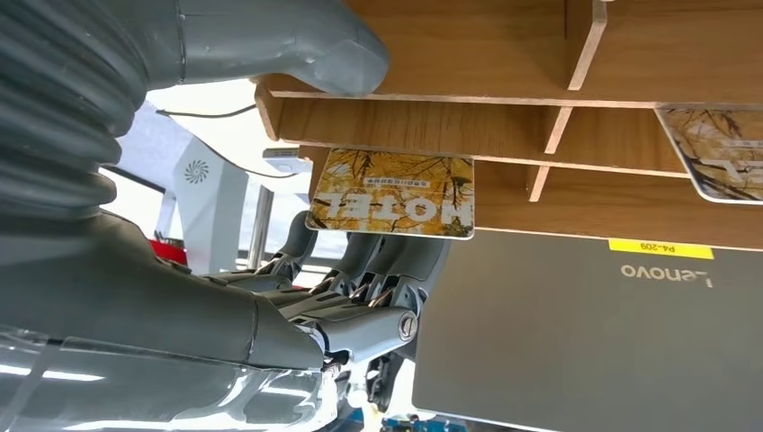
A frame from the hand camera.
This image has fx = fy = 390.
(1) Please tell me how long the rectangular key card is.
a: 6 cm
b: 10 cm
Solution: a
